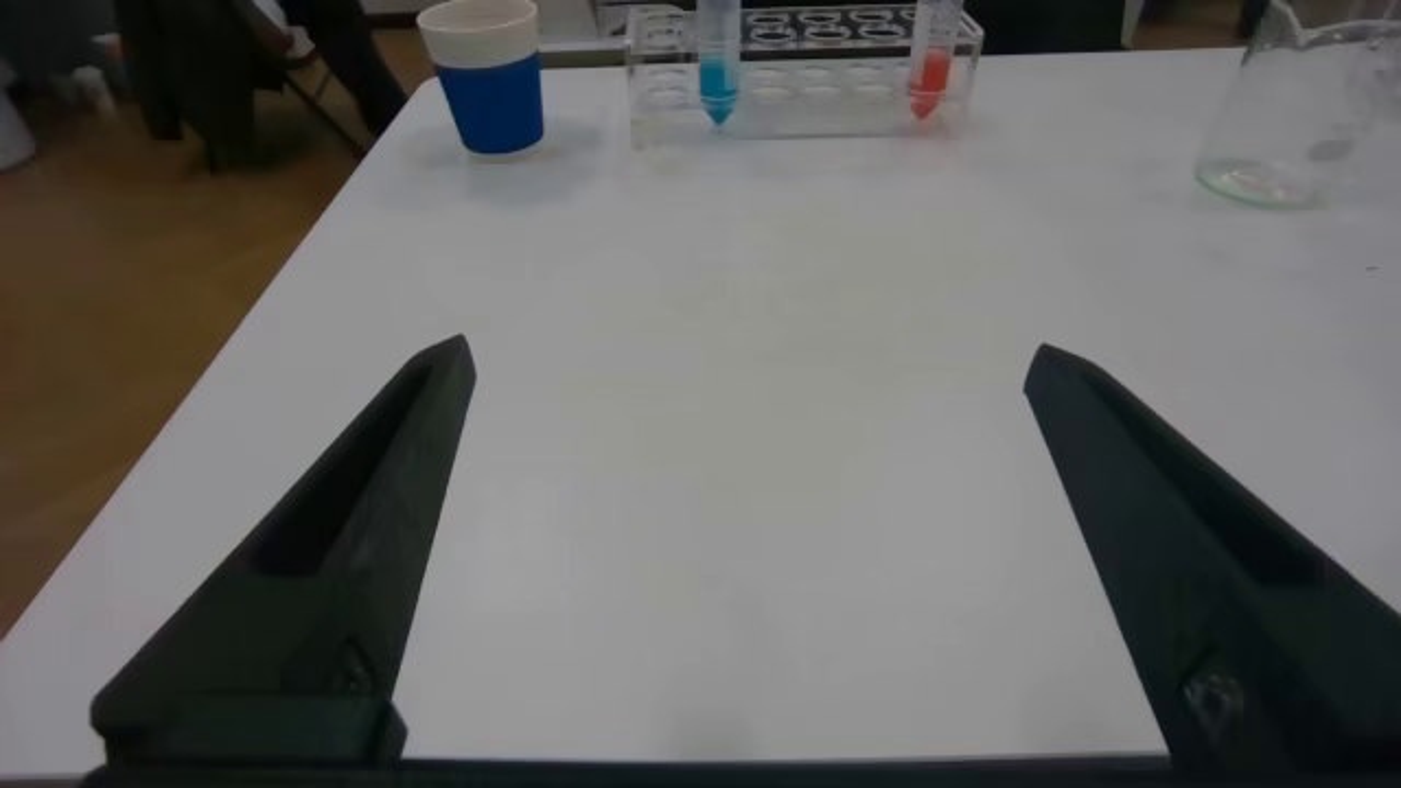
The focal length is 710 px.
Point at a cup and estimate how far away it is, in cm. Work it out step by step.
Location: (478, 31)
Opposite edges: (441, 79), (539, 74)
Apparent size = sqrt((539 - 441)^2 + (79 - 74)^2) = 98 px
Actual size: about 6.3 cm
Distance from the camera = focal length * actual size / apparent size = 710 * 6.3 / 98 = 45.6 cm
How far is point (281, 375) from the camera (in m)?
0.341
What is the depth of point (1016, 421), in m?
0.306
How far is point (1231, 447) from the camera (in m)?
0.292
